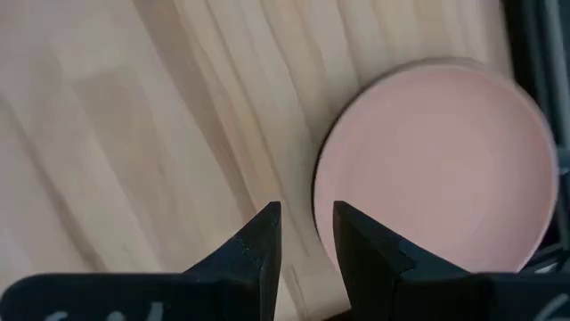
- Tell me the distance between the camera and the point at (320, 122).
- 9.2 inches
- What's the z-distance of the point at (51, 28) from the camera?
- 7.9 inches
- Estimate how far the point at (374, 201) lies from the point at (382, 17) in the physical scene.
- 5.9 inches
